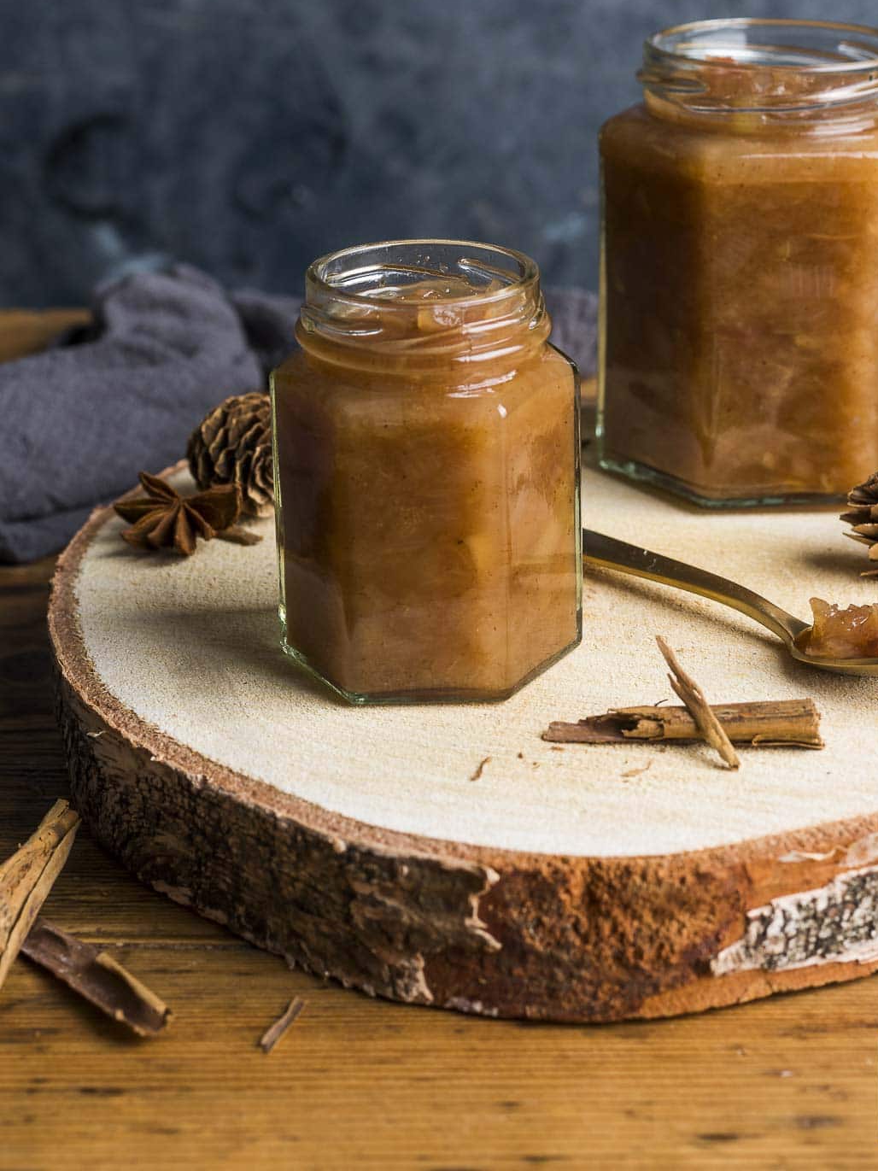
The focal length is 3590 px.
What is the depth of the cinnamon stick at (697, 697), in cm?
72.1
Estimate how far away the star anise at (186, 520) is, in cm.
81.4
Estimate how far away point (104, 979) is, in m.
0.706
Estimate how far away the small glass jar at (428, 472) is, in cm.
72.7
